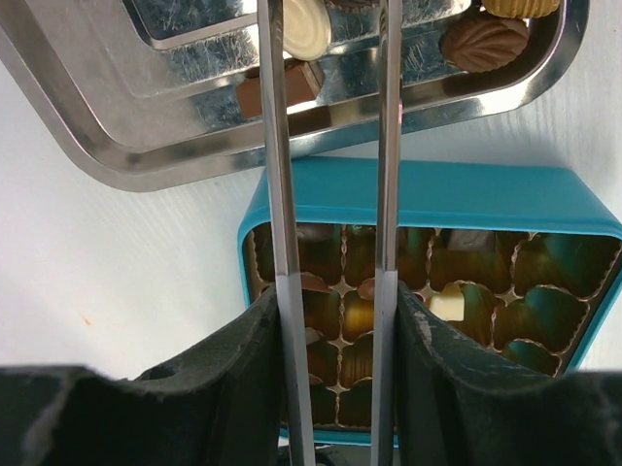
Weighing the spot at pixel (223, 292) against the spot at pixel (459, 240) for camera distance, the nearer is the spot at pixel (459, 240).
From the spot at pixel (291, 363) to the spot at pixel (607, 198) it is 20.9 centimeters.
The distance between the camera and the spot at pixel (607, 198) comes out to 22.3 centimeters.
